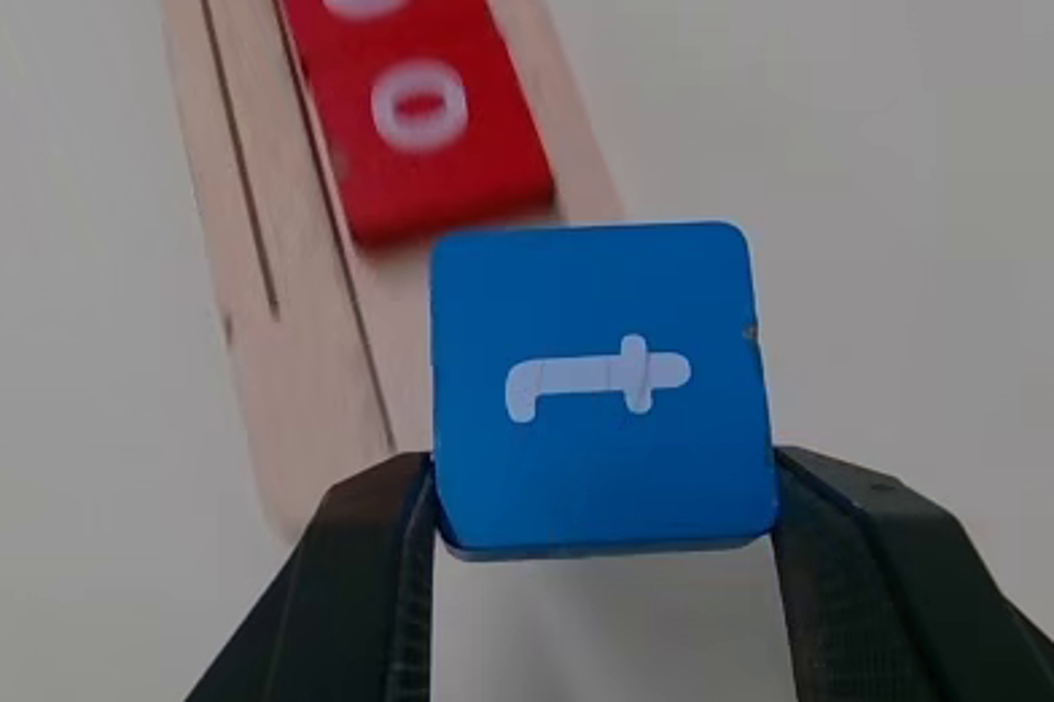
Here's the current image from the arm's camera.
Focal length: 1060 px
required jaw opening for the blue block seen at [598, 361] (centimetres): 2.9
